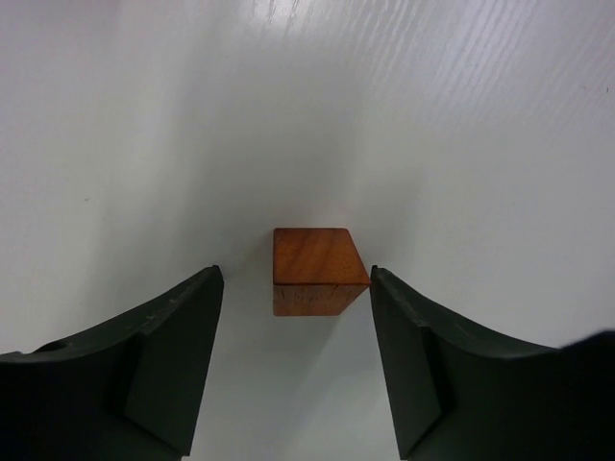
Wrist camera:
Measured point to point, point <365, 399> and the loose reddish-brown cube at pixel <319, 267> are 9.9 cm apart.
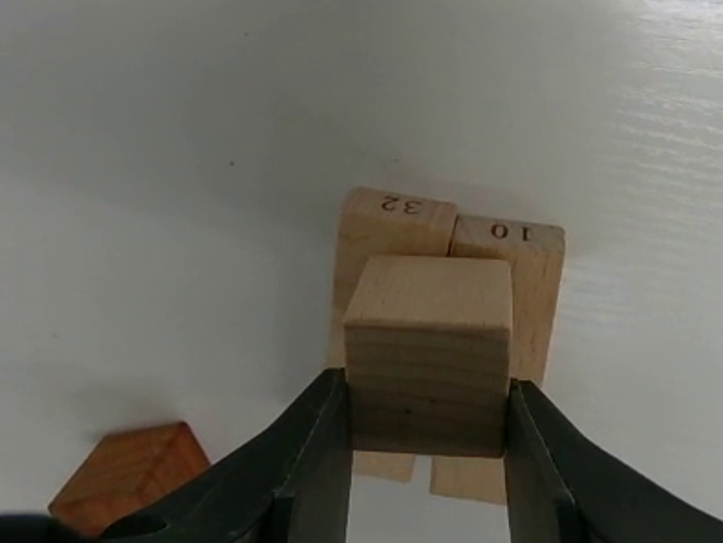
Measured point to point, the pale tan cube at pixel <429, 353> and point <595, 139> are 6.0 cm apart.
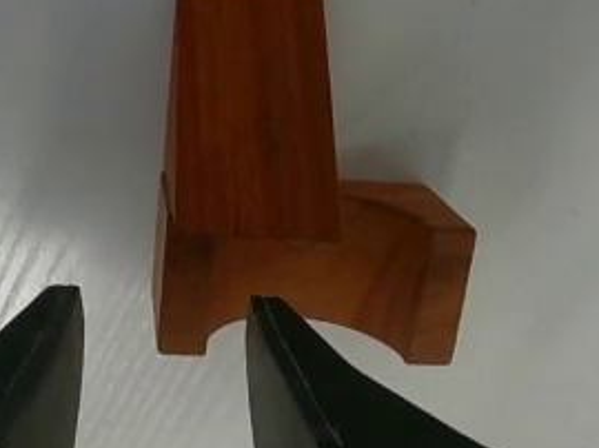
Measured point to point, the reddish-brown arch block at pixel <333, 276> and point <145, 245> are 4.1 cm apart.
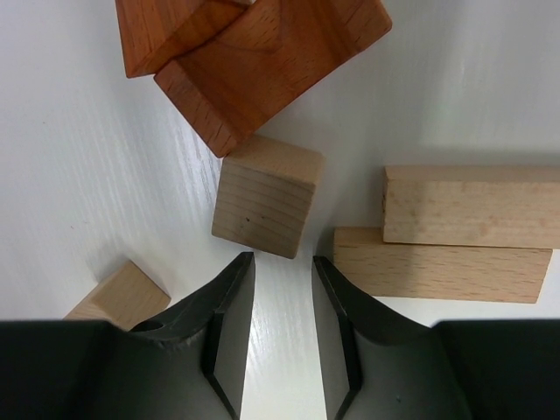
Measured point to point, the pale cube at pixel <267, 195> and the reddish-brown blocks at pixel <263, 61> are 4.1 cm apart.
